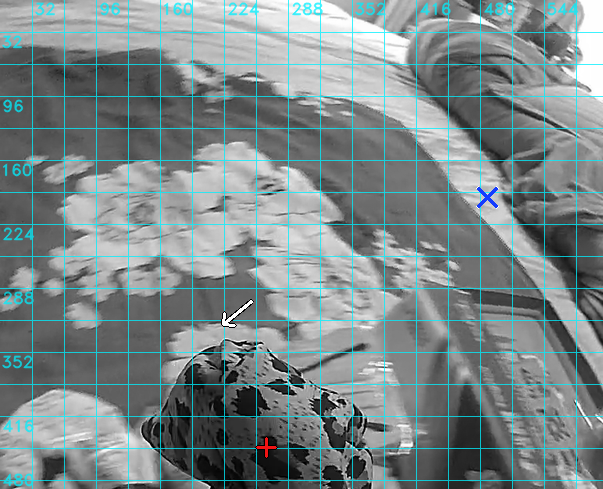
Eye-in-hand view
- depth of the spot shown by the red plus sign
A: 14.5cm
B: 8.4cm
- B
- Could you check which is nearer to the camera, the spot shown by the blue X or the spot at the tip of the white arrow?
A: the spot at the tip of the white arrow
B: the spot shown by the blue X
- A
